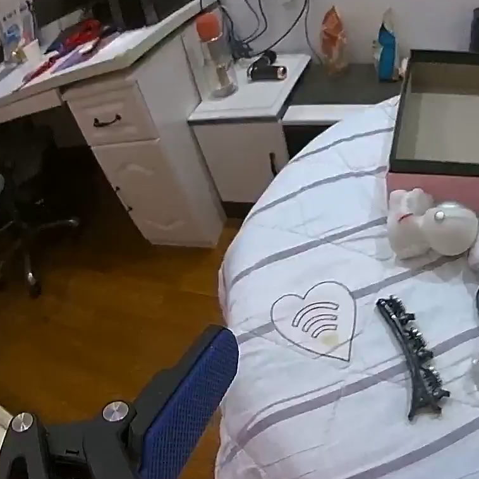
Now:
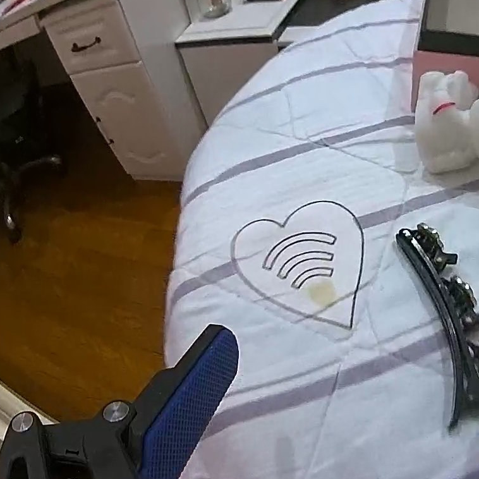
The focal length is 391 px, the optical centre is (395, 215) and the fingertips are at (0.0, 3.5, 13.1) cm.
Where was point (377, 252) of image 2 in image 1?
[364, 314]
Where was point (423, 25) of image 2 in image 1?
[395, 141]
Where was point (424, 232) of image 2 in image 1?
[393, 300]
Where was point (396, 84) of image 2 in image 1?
[377, 190]
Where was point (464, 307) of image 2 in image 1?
[418, 346]
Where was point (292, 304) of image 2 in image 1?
[311, 347]
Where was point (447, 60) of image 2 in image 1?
[409, 179]
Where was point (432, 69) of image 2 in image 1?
[398, 187]
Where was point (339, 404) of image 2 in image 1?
[342, 407]
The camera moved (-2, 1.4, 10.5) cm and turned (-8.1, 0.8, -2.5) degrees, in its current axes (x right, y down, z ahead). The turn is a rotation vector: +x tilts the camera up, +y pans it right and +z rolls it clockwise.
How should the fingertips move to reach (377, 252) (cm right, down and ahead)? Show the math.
Same point in image 1: (364, 314)
Lens distortion: small
Corrected for the turn = (364, 314) rotated by (8.1, -0.8, 2.5) degrees = (356, 255)
Shift in x = 356 - 377 = -21 px
Pixels from centre = 356 - 395 = -39 px
Depth = (focal length * move right - pixels from centre * move ahead) / shift = (391 * (-2) - (-39) * 10.5) / (-21) = (-782 - (-409.5)) / (-21) = -372.5 / (-21) = 17.7 cm
Right of the camera = (x - centre x) * depth / focal length = (377 - 395) * 17.7 / 391 = -0.8 cm
Down from the camera = (y - centre y) * depth / focal length = (252 - 215) * 17.7 / 391 = 1.7 cm
Offset = (right, down, depth) - fingertips = (-0.8, 1.7, 17.7) - (0.0, 3.5, 13.1) = (-0.8, -1.8, 4.6) cm
Between the fingers? no
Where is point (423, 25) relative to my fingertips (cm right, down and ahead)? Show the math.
Same point in image 1: (395, 141)
Lens distortion: too large to triangulate
Depth by eye: about 20.5 cm
Right of the camera: about 1.6 cm
Down from the camera: about -10.9 cm
Offset = (right, down, depth) - fingertips = (1.6, -10.9, 20.5) - (0.0, 3.5, 13.1) = (1.6, -14.4, 7.4) cm
Between the fingers? no
